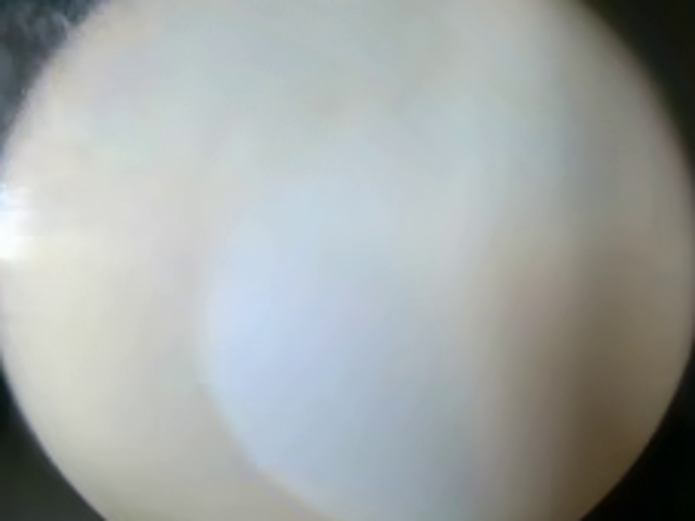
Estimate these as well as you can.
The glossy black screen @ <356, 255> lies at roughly 83 mm from the camera.
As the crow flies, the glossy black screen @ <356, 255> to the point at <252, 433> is 18 mm.
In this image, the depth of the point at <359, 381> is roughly 85 mm.
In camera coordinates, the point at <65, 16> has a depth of 80 mm.
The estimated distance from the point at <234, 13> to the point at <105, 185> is 17 mm.
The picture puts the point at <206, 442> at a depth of 86 mm.
